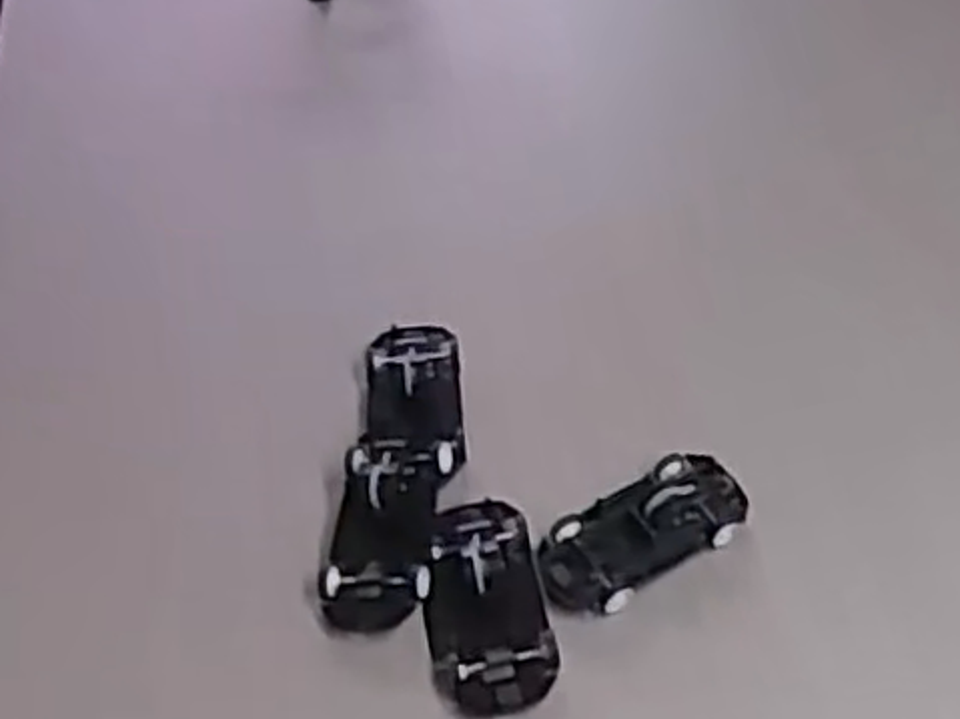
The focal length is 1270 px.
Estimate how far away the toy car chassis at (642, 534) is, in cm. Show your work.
Edge pixels: (546, 594), (735, 478)
Actual size ~ 6.5 cm
Size in the image = sqrt((735 - 546)**2 + (594 - 478)**2) = 222 px
Distance from the camera = focal length * actual size / size in the image = 1270 * 6.5 / 222 = 37.2 cm
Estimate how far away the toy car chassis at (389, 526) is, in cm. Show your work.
Edge pixels: (405, 445), (359, 635)
Actual size ~ 5.7 cm
Size in the image = sqrt((405 - 359)**2 + (635 - 445)**2) = 195 px
Distance from the camera = focal length * actual size / size in the image = 1270 * 5.7 / 195 = 37.1 cm
